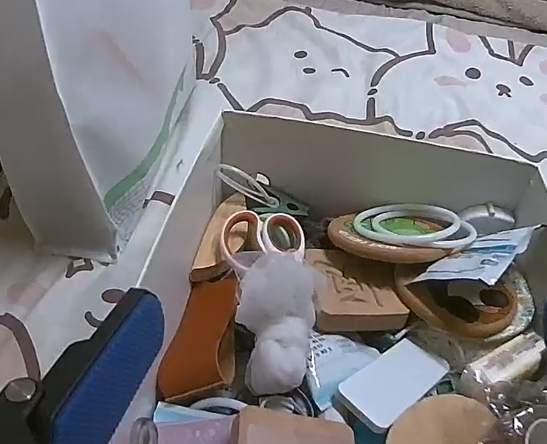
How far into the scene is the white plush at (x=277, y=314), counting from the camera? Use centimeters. 26.2
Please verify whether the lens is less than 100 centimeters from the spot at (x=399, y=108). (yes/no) yes
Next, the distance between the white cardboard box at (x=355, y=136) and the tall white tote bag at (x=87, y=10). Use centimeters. 21.6
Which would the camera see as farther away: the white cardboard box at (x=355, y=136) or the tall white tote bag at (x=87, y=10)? white cardboard box
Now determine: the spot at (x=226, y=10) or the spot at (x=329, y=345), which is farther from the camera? spot at (x=226, y=10)
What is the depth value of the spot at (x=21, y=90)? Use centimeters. 25.9
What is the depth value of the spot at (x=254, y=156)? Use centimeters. 36.4
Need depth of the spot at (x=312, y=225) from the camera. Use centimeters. 36.2
